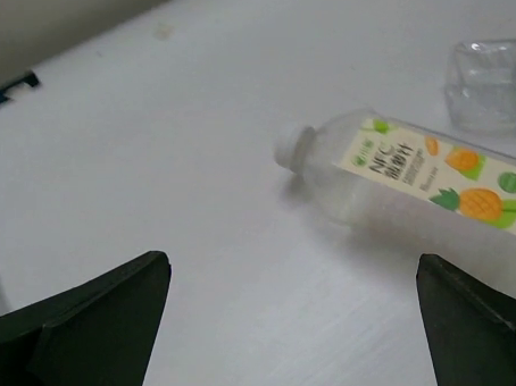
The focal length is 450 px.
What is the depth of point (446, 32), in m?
0.497
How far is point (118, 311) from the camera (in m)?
0.114
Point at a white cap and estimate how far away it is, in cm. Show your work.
Position in the image: (293, 141)
Edges: (284, 167), (300, 126)
Size in pixels = sqrt((300 - 284)**2 + (167 - 126)**2) = 44 px
Actual size ~ 3.6 cm
Depth = focal length * actual size / size in pixels = 450 * 3.6 / 44 = 36.8 cm
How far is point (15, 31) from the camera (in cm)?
50.8
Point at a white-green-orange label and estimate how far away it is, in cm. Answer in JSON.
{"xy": [482, 187], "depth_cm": 29.9}
